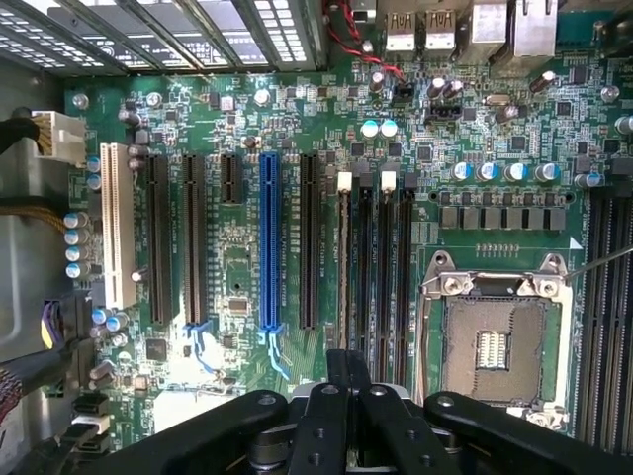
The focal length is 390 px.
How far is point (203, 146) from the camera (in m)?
0.207
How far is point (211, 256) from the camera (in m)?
0.212
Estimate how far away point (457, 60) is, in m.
0.187
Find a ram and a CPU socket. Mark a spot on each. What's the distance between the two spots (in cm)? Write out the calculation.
Ram: pixel (343, 268), depth ~ 20.2 cm
CPU socket: pixel (494, 346), depth ~ 20.0 cm
Gap across the image ~ 8.8 cm
Depth gap = 20.2 - 20.0 = 0.2 cm
Distance = sqrt(gap across the image**2 + depth gap**2) = sqrt(8.8**2 + 0.2**2) = 8.8 cm
